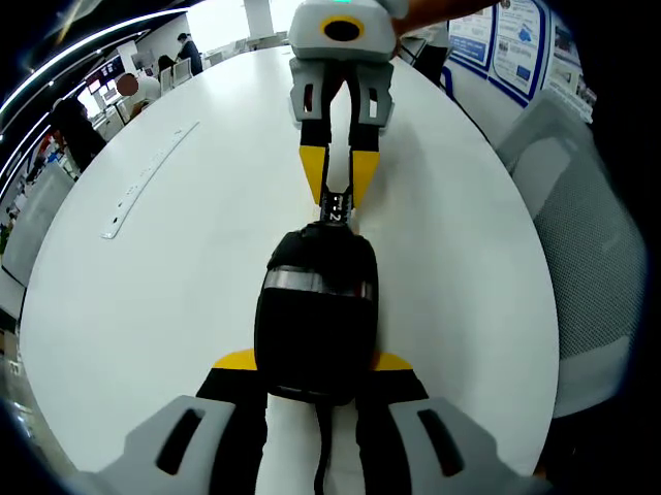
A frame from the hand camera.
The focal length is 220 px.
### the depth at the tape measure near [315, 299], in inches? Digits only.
3.1

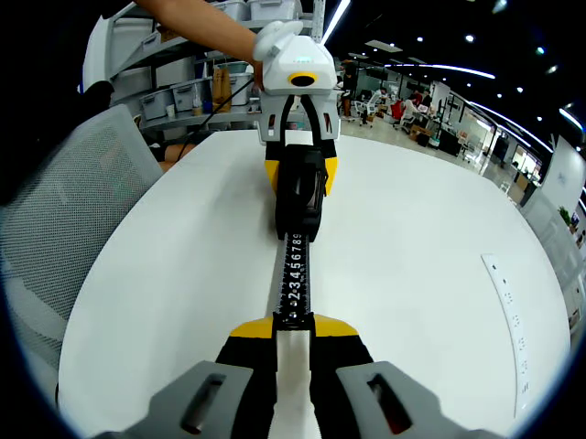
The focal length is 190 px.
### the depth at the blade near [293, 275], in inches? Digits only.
5.7

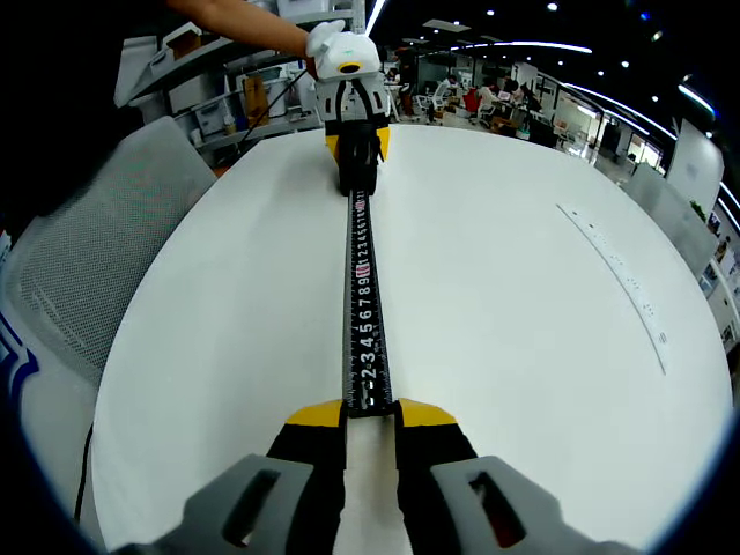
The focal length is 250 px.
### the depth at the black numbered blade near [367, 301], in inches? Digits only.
6.3

